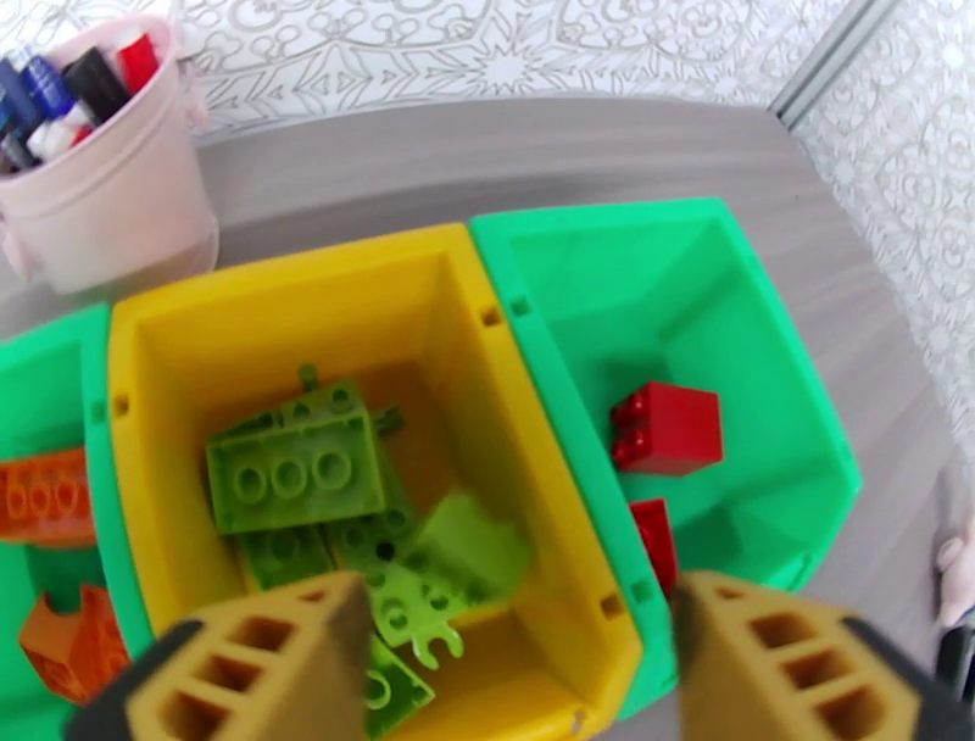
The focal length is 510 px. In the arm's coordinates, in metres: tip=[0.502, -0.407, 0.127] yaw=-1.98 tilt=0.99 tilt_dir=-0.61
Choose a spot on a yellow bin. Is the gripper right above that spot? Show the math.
Yellow bin: pixel (397, 312)
Spot straight below the gripper: (446, 600)
Error right in the picture ≈ -0.025 m
Error up in the picture ≈ 0.096 m
Picture right, in the arm's axes = (cos(yaw), sin(yaw)) = (cos(-1.98), sin(-1.98)) = (-0.398, -0.917)
Picture up, in the arm's axes = (-sin(yaw), cos(yaw)) = (0.917, -0.398)
Move = error right * picture right + error up * picture up = -0.025 * (-0.398, -0.917) + 0.096 * (0.917, -0.398) = (0.098, -0.015) m
New position = tip + move = (0.502, -0.407) + (0.098, -0.015) = (0.600, -0.422) m
Distance to move = sqrt(0.098^2 + (-0.015)^2) = 0.099 m
Lined up (within 0.02 m)? 0.099 >= 0.02, so no
